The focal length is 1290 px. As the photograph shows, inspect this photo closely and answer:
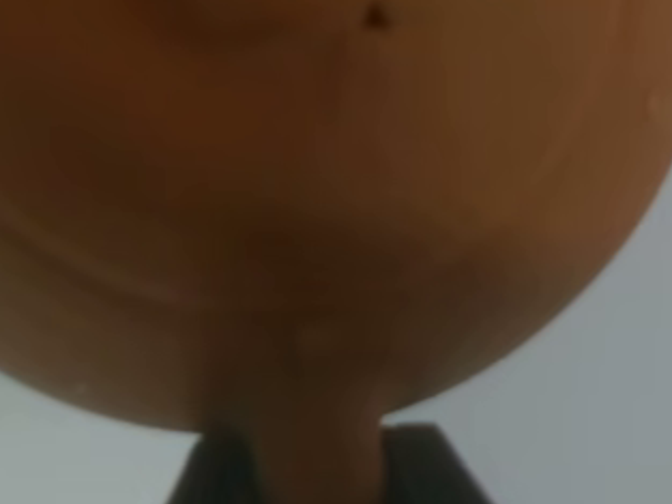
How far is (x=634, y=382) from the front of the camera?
0.405 metres

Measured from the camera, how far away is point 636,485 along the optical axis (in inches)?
16.30

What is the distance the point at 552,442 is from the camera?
416 millimetres

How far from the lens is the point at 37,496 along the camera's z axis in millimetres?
362

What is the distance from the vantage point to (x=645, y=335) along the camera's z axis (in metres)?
0.401

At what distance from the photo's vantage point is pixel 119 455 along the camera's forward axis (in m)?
0.382

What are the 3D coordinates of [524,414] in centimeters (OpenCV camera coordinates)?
(5.9, 5.1, 41.6)

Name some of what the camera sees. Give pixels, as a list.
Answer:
- round reddish-brown clay teapot (243, 7)

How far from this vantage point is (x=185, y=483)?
0.348 ft

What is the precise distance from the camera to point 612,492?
0.417 m
